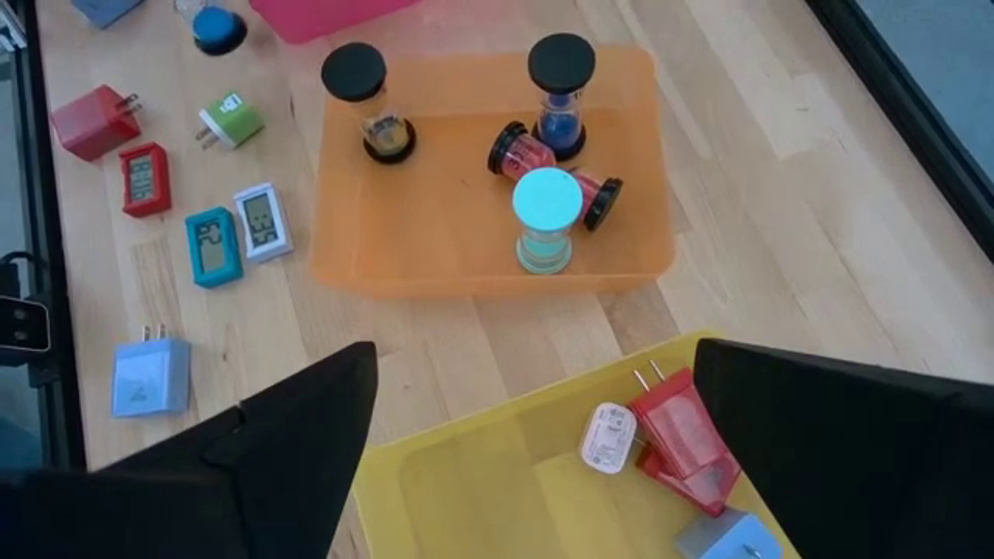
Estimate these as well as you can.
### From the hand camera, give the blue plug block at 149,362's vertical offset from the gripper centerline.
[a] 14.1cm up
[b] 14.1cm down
b

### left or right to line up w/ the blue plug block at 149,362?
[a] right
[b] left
b

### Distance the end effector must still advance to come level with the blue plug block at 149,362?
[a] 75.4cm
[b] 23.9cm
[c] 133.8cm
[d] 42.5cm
b

